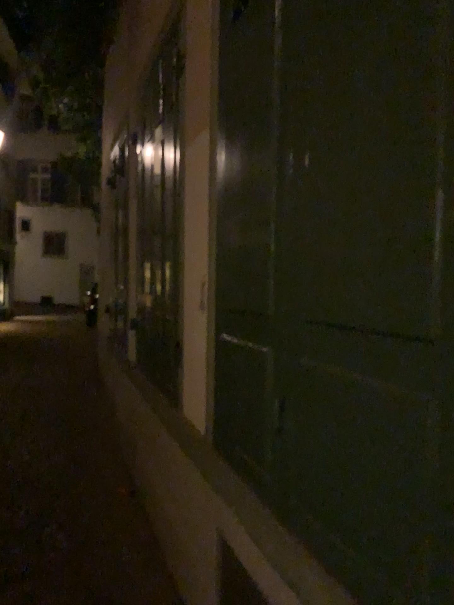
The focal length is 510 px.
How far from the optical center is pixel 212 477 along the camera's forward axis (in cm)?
205

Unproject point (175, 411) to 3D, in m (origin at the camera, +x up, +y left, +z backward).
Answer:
(-0.63, 0.28, -2.78)

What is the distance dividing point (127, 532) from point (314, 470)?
223 cm

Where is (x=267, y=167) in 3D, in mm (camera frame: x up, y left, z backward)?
(391, -126, -1559)

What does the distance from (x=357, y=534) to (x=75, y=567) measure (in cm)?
217

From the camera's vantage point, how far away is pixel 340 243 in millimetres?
1146

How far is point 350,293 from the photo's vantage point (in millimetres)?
1114

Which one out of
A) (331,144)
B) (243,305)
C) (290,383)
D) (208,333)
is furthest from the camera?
(208,333)

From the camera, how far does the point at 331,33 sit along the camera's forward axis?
120 centimetres

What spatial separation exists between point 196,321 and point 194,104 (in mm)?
1010

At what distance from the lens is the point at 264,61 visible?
1.58 m

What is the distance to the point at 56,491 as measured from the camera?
3.67 m

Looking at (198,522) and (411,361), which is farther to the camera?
(198,522)

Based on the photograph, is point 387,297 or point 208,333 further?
point 208,333

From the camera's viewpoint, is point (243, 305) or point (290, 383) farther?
point (243, 305)

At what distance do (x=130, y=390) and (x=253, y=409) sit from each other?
294 cm

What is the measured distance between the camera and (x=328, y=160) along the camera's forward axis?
1.20 metres

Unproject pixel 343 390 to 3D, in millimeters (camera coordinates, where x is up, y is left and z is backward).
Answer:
(-210, -261, -1142)

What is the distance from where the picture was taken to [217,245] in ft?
6.64

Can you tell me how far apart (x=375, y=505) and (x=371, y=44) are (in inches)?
36.7

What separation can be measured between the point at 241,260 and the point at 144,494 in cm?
220

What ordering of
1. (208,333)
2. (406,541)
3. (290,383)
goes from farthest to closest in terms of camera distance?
(208,333) → (290,383) → (406,541)

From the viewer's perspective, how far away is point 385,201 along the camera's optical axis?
3.27 feet
